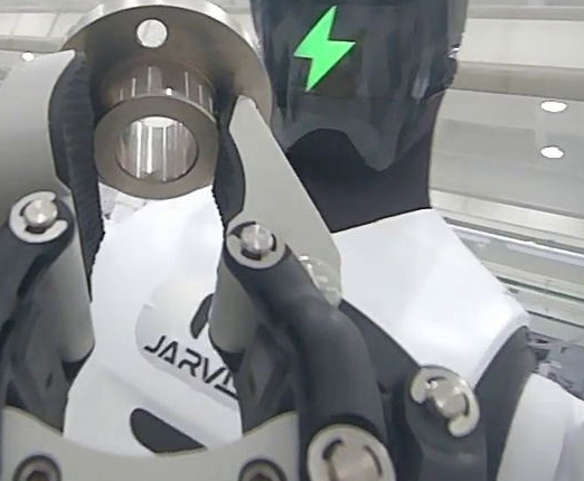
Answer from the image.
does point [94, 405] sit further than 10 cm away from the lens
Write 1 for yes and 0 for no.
1
